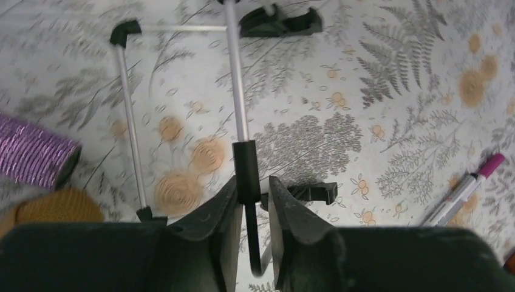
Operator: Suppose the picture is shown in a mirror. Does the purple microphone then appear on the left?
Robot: no
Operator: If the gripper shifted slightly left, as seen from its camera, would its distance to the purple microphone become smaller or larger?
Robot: smaller
